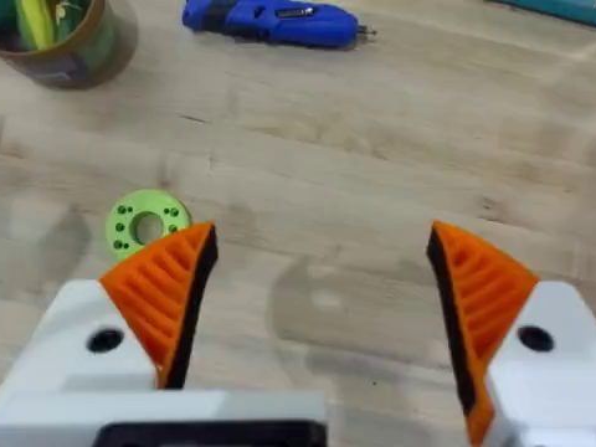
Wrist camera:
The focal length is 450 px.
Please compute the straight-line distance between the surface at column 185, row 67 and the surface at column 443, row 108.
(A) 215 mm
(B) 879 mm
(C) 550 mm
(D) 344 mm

(D)

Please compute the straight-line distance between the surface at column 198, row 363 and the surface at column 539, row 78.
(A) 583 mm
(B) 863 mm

(A)

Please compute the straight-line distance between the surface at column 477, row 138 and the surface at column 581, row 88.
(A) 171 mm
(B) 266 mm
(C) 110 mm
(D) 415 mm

(A)

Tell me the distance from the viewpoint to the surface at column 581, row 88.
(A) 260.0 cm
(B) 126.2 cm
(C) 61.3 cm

(C)

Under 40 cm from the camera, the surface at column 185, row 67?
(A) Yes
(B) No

(B)

